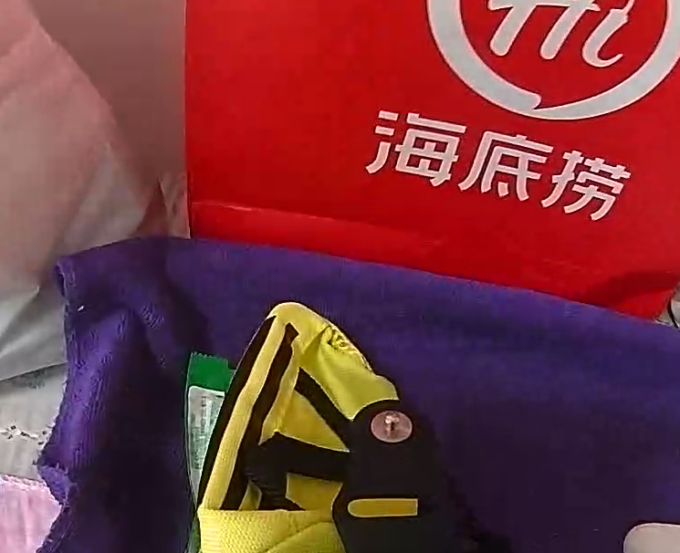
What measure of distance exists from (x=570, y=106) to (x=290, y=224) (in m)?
0.113

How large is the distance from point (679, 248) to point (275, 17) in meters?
0.186

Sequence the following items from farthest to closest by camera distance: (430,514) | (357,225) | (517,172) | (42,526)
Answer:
(357,225)
(517,172)
(42,526)
(430,514)

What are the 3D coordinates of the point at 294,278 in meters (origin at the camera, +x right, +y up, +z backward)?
(-0.018, -0.001, -0.219)

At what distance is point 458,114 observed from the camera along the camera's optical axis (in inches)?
7.23

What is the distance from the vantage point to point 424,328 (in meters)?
0.227

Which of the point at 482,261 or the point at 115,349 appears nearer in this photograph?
the point at 115,349

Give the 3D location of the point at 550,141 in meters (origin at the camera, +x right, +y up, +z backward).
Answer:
(0.072, 0.051, -0.187)

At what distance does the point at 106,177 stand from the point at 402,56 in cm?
11.5

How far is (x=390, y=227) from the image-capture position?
0.719ft

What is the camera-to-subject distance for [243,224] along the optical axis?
223 millimetres

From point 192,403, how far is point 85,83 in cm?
12.7

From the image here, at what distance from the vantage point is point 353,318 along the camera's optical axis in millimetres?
223

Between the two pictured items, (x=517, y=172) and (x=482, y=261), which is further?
(x=482, y=261)

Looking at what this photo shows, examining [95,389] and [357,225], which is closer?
[95,389]

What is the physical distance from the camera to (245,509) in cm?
12.4

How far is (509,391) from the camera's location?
0.227 m

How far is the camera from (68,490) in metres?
0.135

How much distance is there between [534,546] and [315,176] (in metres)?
0.158

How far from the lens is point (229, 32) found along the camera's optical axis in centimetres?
16.7

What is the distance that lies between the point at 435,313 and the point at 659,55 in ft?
0.440

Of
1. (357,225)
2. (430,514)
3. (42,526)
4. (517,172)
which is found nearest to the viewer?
(430,514)

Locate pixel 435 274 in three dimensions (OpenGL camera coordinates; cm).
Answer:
(3.9, 0.1, -22.7)
